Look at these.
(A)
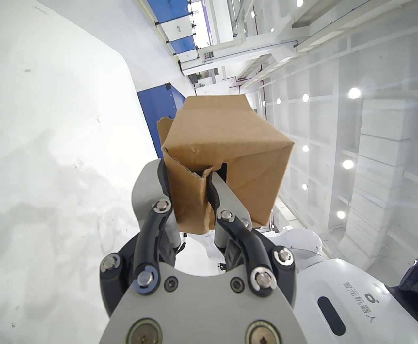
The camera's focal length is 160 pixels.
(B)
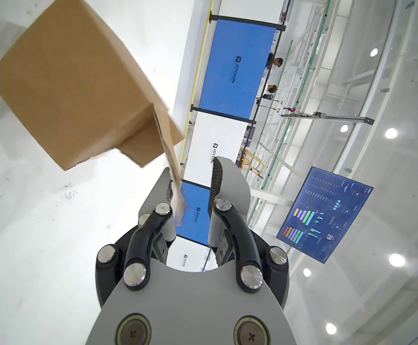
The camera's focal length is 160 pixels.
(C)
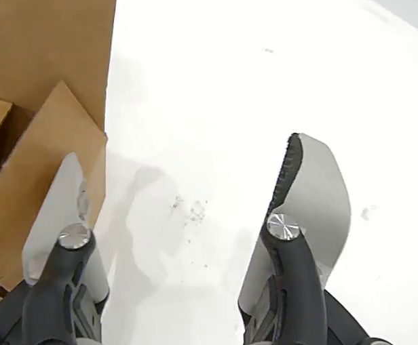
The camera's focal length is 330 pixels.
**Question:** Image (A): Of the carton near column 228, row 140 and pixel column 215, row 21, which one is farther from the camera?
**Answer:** pixel column 215, row 21

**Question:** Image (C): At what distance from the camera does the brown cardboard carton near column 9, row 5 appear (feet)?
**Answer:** 0.4

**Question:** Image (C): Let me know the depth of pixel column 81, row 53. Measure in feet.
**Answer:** 0.4

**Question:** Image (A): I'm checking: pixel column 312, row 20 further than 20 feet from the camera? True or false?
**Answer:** False.

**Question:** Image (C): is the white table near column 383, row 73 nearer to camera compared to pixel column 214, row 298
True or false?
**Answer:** False.

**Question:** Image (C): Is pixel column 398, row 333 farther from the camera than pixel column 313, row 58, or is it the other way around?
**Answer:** pixel column 313, row 58

